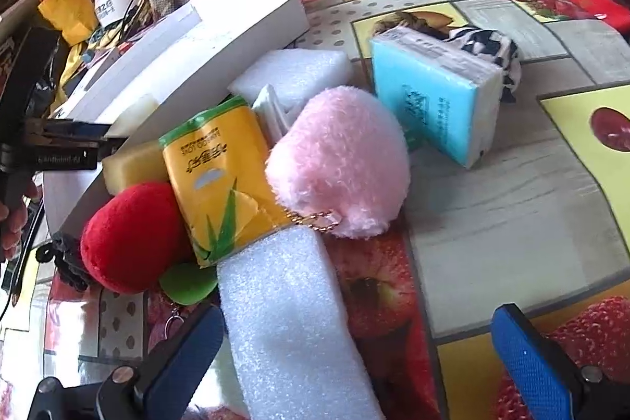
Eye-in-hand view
Input: Sweeping the red plush toy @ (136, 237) closer to the pink plush: fingers go on which side of the red plush toy, right or left, in the camera view?
Output: left
Input: Sliding the pink plush straight sideways in the image until it meets the yellow sponge, which direction would it travel: left or right?
Output: left
Input: If this photo were cut into a left photo and a right photo, which one, left or right, would the yellow sponge mostly be missing from?
Output: right
Input: After applying np.flipud to the image, which would appear higher, the yellow sponge or the red plush toy?
Output: the red plush toy
